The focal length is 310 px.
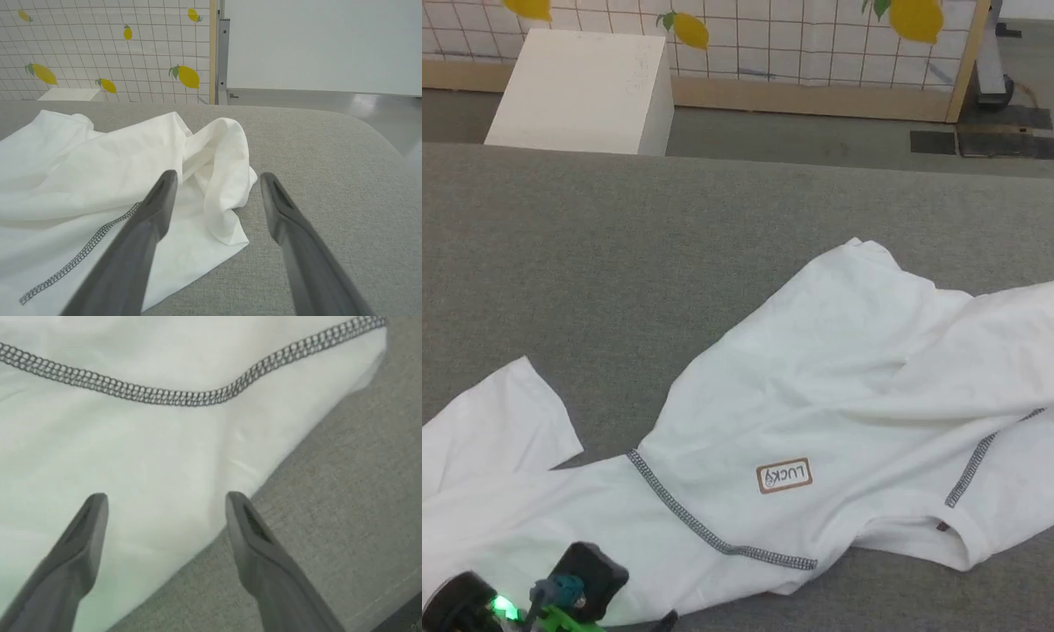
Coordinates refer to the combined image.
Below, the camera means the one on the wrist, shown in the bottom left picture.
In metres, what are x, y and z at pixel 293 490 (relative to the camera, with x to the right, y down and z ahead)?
(0.042, 0.009, 0.172)

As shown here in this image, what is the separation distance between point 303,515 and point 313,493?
1.3 centimetres

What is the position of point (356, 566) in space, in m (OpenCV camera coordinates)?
(0.075, 0.049, 0.175)

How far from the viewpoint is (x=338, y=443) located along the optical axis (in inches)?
7.14

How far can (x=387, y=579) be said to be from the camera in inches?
7.03

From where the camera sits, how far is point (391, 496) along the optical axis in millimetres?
185

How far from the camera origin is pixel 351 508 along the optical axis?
0.585ft

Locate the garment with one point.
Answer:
(106, 454)

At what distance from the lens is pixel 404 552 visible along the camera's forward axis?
0.18 metres

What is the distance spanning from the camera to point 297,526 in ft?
0.56

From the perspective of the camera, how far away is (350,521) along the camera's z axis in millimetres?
177

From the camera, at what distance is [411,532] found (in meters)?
0.18
